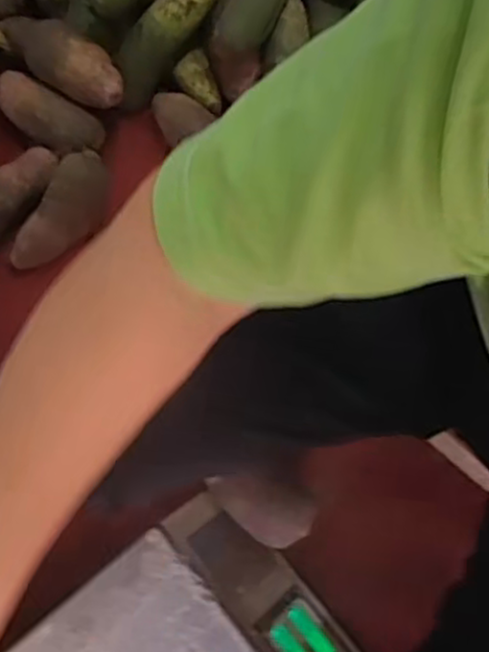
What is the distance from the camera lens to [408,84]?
0.690 ft

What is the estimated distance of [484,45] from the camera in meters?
0.19

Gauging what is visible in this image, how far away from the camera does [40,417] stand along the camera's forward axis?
326 millimetres

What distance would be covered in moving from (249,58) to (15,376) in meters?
0.66

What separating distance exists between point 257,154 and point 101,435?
0.15 metres

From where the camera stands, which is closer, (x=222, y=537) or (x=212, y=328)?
(x=212, y=328)

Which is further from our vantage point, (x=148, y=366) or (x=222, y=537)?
(x=222, y=537)

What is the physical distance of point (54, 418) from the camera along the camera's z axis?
1.073 ft

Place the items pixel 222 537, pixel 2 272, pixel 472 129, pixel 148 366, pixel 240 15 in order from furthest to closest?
pixel 2 272, pixel 240 15, pixel 222 537, pixel 148 366, pixel 472 129

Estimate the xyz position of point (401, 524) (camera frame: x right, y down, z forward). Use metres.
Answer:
(0.178, 0.225, 0.839)

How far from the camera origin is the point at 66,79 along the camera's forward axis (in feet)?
2.90

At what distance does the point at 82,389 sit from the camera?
0.33 m

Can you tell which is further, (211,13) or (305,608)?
(211,13)

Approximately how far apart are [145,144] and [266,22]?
205mm

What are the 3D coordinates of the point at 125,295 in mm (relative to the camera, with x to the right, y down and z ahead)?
(-52, -13, 327)

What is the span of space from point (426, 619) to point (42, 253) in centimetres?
59.1

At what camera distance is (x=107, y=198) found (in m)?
0.89

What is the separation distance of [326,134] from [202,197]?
0.194 ft

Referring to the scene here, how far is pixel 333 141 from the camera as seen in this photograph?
230 millimetres

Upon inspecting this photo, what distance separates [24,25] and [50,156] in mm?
172

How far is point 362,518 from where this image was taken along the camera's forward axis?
32.80 inches

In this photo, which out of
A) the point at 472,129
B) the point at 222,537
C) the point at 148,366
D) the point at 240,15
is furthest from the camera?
the point at 240,15

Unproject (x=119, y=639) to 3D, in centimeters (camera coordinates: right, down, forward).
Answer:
(-11.3, 28.6, 69.6)
